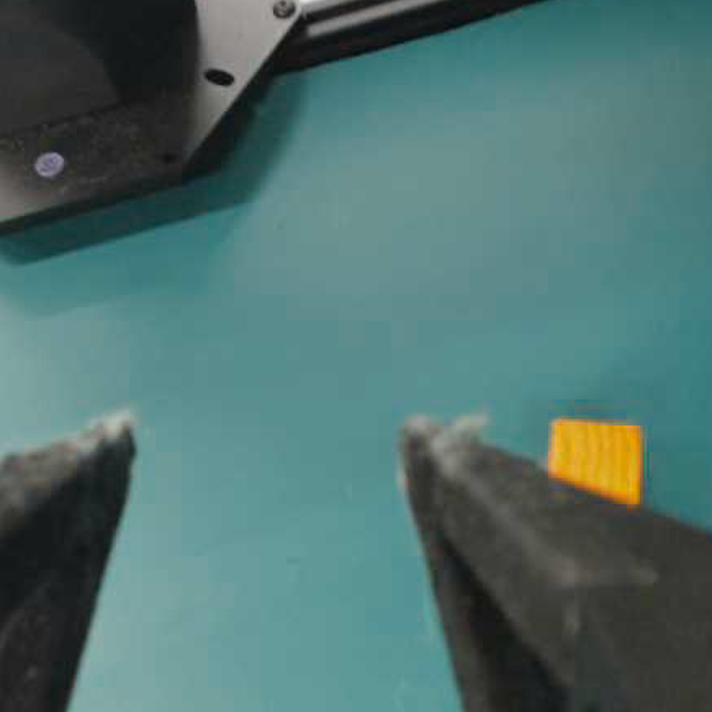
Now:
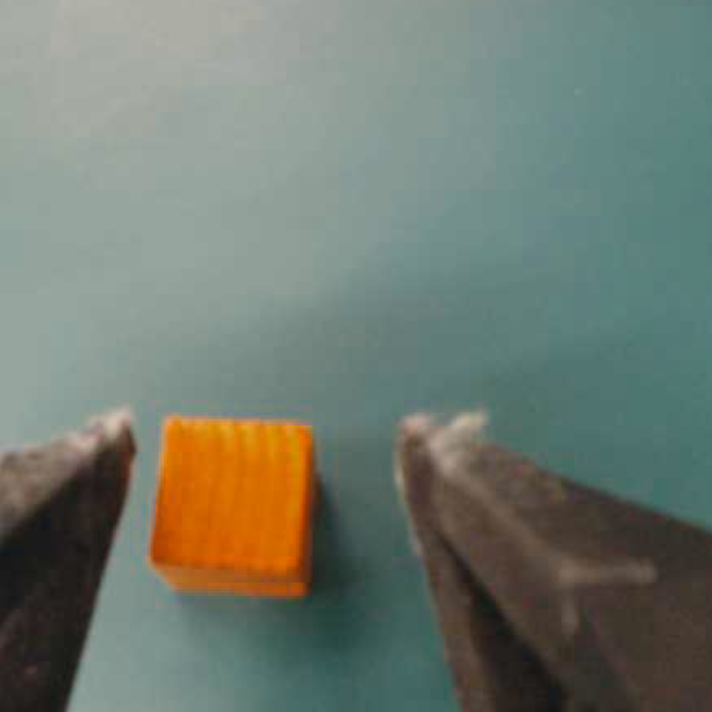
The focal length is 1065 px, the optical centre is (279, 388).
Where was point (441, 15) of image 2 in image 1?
[688, 161]
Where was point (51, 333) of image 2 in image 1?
[458, 344]
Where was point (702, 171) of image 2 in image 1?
out of view
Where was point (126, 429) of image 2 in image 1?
on the gripper
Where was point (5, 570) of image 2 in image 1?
on the gripper
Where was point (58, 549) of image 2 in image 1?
on the gripper
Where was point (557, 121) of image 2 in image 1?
out of view
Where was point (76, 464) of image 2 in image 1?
on the gripper
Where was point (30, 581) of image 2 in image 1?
on the gripper
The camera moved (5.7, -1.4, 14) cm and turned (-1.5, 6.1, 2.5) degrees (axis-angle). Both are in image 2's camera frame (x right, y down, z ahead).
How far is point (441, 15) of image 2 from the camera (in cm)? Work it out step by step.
Same point in image 1: (688, 161)
Lens distortion: small
With the camera's turn undone = (688, 161) rotated by (1.5, -6.1, -2.5) degrees = (554, 125)
Disparity in x = 554 - 441 = 113 px
Pixels from centre = 554 - 279 = 275 px
Depth = (focal length * move right - pixels from centre * move ahead) / disparity = (1065 * 5.7 - 275 * 14) / 113 = (6070.5 - 3850) / 113 = 2220.5 / 113 = 19.7 cm
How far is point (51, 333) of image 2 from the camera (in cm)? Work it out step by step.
Same point in image 1: (458, 344)
Lens distortion: small
With the camera's turn undone = (458, 344) rotated by (1.5, -6.1, -2.5) degrees = (341, 311)
Disparity in x = 341 - 51 = 290 px
Pixels from centre = 341 - 279 = 62 px
Depth = (focal length * move right - pixels from centre * move ahead) / disparity = (1065 * 5.7 - 62 * 14) / 290 = (6070.5 - 868) / 290 = 5202.5 / 290 = 17.9 cm
